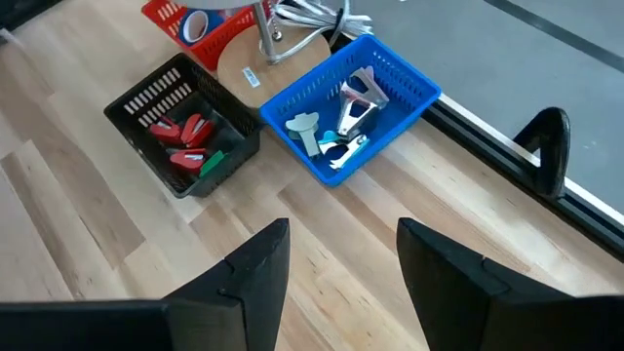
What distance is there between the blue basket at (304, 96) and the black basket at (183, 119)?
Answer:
Approx. 160 millimetres.
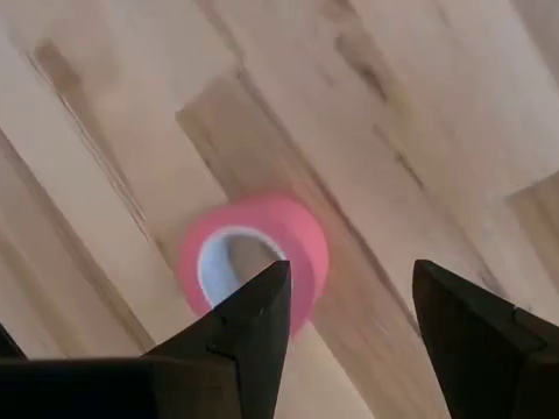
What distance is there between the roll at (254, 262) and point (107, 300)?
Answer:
Approx. 96 millimetres.
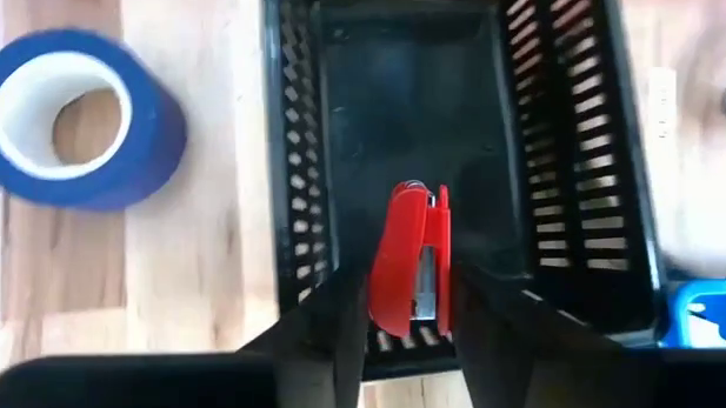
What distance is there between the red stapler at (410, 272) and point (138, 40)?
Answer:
Approx. 147 millimetres.
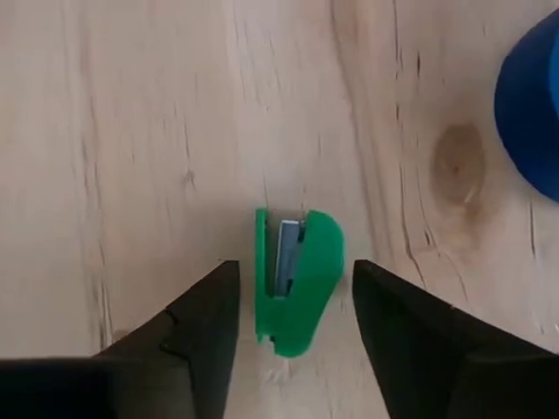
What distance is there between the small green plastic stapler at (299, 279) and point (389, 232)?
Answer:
Approx. 32 millimetres.
